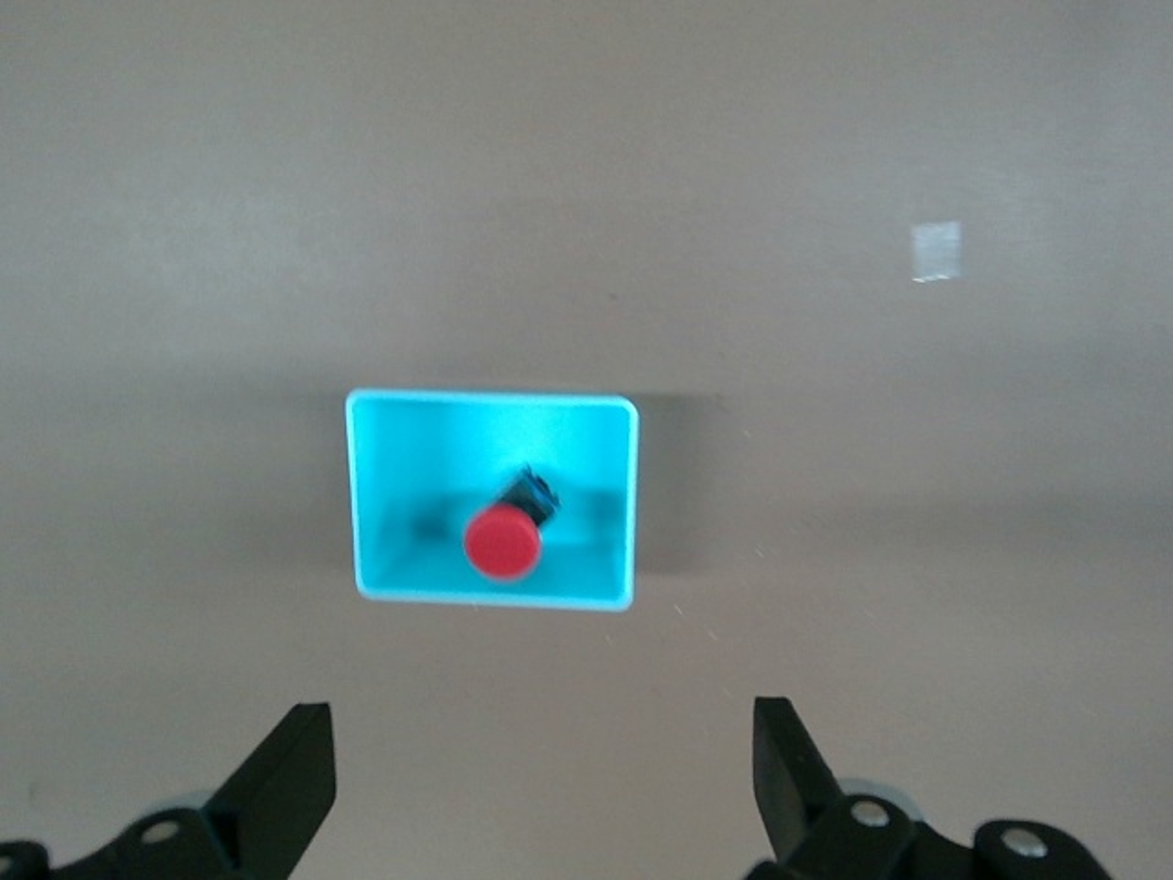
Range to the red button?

roughly 348 millimetres

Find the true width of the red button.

roughly 38 millimetres

